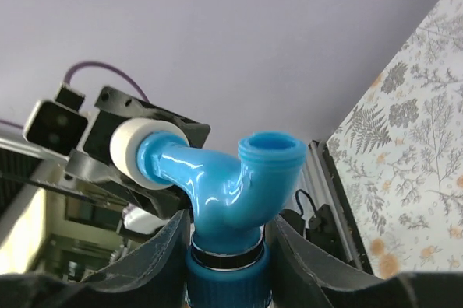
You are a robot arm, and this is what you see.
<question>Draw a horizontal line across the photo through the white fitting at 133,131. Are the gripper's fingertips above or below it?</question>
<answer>below</answer>
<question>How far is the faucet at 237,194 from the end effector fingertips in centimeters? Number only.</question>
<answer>5.6</answer>
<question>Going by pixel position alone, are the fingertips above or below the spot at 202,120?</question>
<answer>below</answer>
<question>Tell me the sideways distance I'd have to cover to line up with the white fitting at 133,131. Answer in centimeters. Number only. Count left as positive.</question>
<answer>5.1</answer>
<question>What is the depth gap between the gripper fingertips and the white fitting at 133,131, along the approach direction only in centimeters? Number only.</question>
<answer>4.5</answer>
